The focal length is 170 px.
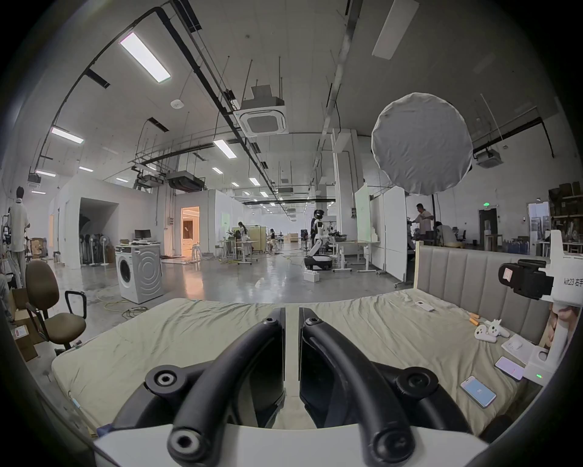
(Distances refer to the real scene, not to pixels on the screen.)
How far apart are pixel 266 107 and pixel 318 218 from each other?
3.07 meters

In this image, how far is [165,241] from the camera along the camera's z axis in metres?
6.13

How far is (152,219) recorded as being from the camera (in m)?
6.01

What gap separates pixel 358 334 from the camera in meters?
0.68

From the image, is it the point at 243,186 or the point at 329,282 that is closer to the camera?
the point at 329,282

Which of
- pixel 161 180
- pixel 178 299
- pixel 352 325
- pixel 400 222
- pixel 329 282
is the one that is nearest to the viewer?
pixel 352 325

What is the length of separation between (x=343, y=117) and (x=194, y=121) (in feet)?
17.86

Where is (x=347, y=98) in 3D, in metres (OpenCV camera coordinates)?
(1.756, -4.246, 4.147)

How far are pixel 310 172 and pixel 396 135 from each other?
762.8cm

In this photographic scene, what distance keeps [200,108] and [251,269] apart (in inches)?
216.91

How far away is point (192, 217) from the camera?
7.01 metres

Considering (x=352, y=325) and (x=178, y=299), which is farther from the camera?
(x=178, y=299)

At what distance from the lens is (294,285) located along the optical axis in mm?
3184

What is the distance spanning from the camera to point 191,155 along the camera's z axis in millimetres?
6397

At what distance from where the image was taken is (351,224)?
5.91 meters

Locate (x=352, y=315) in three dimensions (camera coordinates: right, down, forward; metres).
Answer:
(0.353, 0.473, 0.891)

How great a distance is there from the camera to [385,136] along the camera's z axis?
3.463 ft

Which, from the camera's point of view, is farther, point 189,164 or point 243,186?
point 243,186

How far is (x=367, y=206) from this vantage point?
157.63 inches

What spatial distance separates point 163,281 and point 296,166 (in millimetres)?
7506

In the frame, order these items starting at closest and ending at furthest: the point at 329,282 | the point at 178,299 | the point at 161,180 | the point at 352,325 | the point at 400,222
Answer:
the point at 352,325, the point at 178,299, the point at 400,222, the point at 329,282, the point at 161,180

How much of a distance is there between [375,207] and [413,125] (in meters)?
3.35

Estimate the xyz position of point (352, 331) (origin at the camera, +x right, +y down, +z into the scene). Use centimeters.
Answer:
(29.7, 47.3, 72.0)
